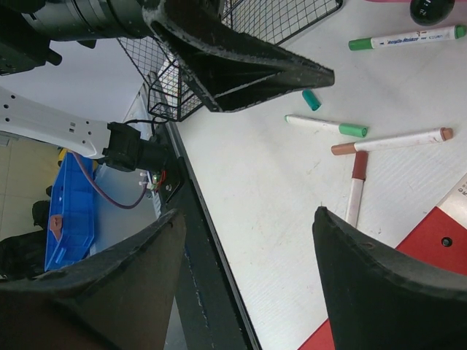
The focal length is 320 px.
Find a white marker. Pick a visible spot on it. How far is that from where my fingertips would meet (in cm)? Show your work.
Where the fingertips would meet: pixel (248, 215), depth ≈ 14.9 cm
White marker: pixel (449, 33), depth ≈ 29.8 cm
Forward = object depth − fingertip depth = 29.8 − 14.9 = 14.9 cm
Right of the fingertips ≈ 19.1 cm
Down from the fingertips ≈ -15.6 cm
Total distance = √(forward² + right² + down²) = √(14.9² + 19.1² + (-15.6)²) = 28.8 cm
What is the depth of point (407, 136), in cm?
30.8
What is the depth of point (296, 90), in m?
0.210
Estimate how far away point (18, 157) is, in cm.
306.9
